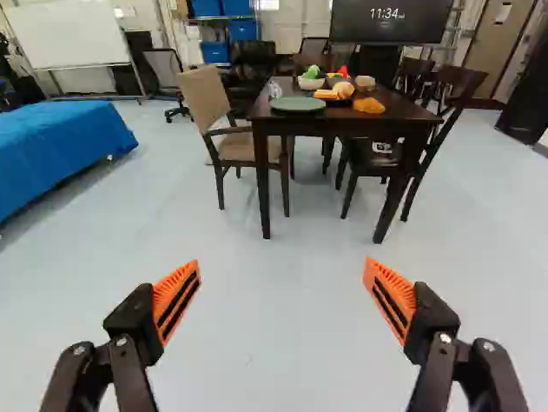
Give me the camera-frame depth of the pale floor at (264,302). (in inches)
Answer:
36.4 in
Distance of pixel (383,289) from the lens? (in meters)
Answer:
0.142 m
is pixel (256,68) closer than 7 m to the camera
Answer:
Yes
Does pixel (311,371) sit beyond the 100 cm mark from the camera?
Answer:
No
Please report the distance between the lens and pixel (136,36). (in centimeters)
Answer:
406.2 cm
